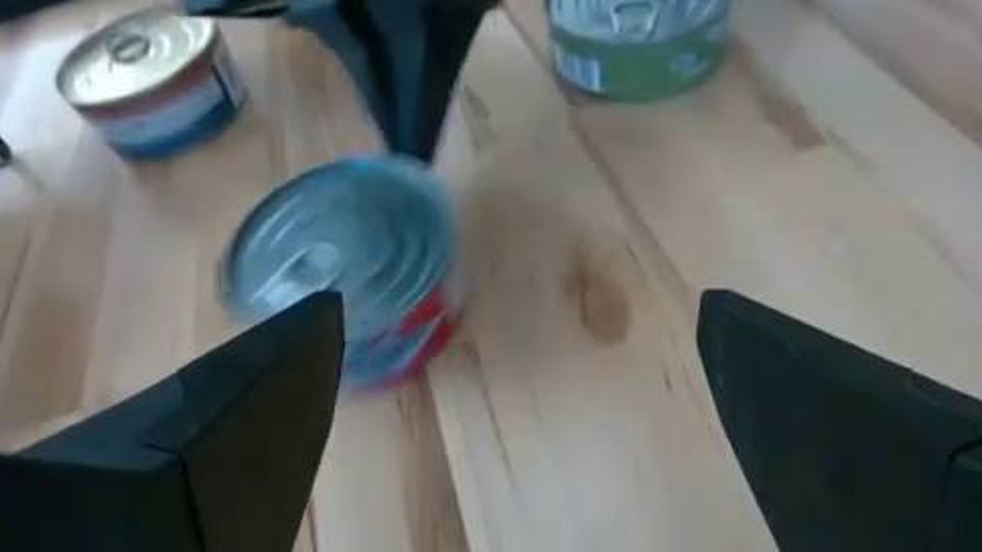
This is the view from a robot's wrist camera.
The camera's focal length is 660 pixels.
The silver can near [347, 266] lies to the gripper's left.
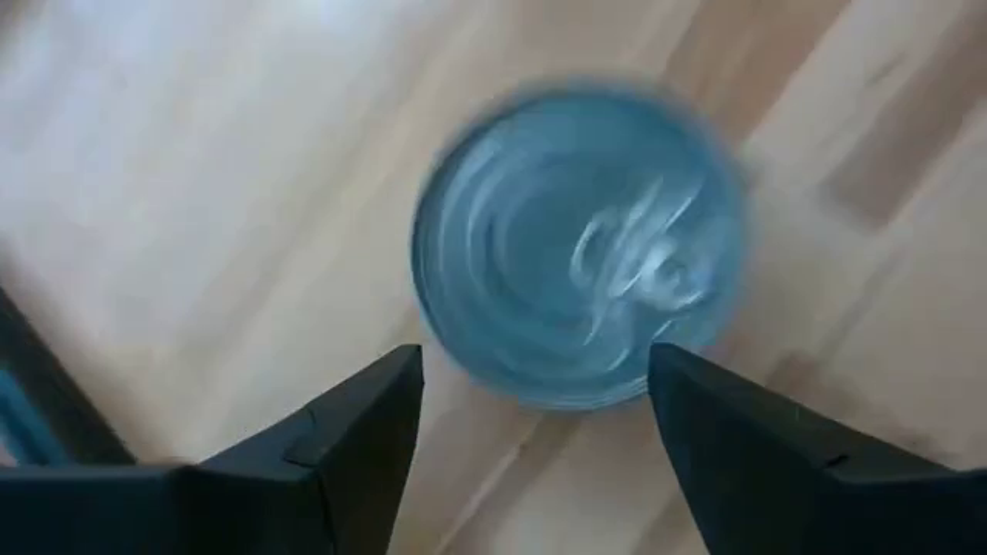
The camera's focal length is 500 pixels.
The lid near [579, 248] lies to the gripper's right.
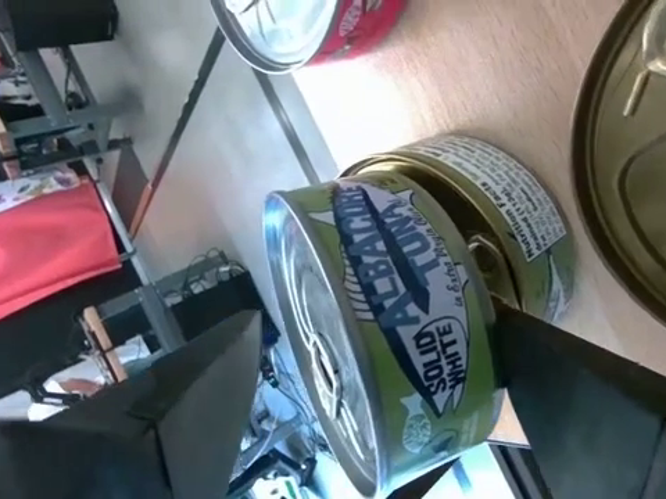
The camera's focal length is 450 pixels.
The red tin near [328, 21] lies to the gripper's left.
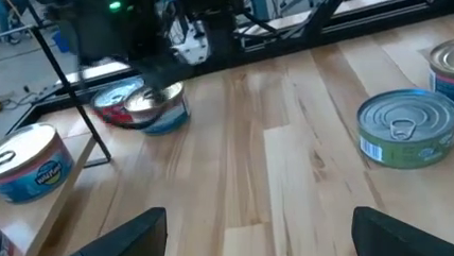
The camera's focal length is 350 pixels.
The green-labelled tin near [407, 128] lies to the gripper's right.
